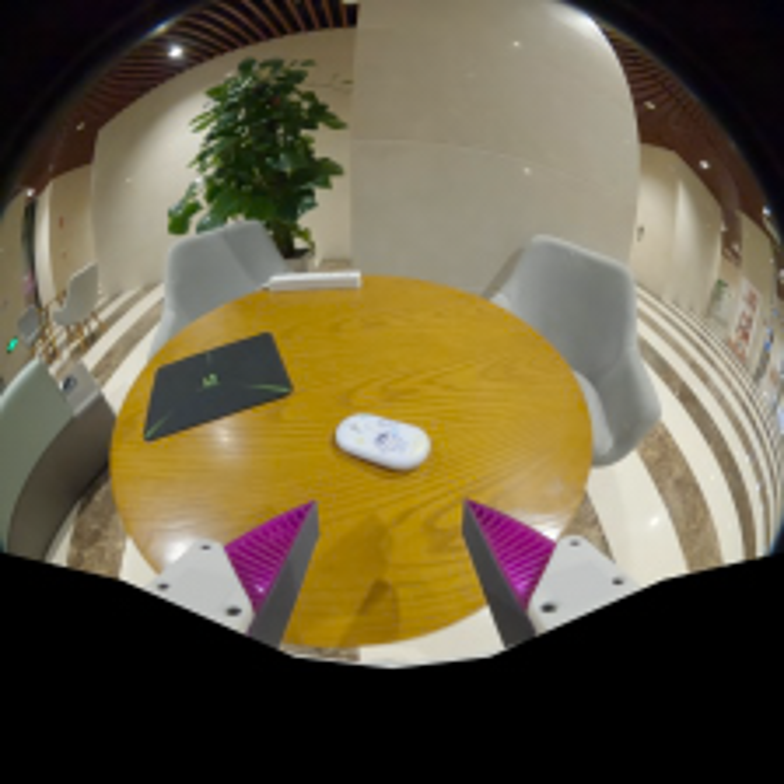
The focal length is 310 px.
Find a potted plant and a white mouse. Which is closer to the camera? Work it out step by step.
Potted plant: pixel (257, 159), depth ≈ 112.8 cm
White mouse: pixel (376, 439), depth ≈ 32.8 cm
Compare the depths: 32.8 < 112.8
Closer: white mouse
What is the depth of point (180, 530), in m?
0.239
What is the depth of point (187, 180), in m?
2.471
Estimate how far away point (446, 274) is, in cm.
120.5
